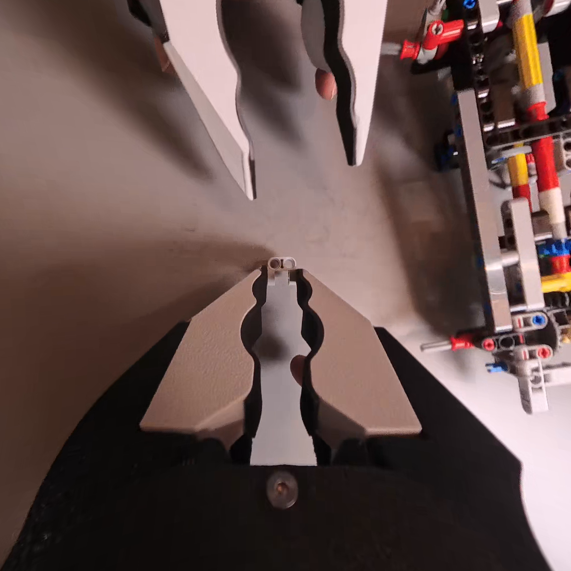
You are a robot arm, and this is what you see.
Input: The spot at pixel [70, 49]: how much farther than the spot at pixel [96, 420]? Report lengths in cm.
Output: ~10.3 centimetres
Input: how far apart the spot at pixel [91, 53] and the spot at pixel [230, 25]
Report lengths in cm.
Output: ~8.4 centimetres
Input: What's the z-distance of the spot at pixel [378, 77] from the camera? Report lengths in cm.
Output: ~18.4 centimetres
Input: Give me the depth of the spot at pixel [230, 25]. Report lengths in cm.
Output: ~17.8 centimetres
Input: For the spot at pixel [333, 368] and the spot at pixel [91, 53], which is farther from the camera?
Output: the spot at pixel [91, 53]
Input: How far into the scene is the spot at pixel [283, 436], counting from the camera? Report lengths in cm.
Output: ~15.5 centimetres
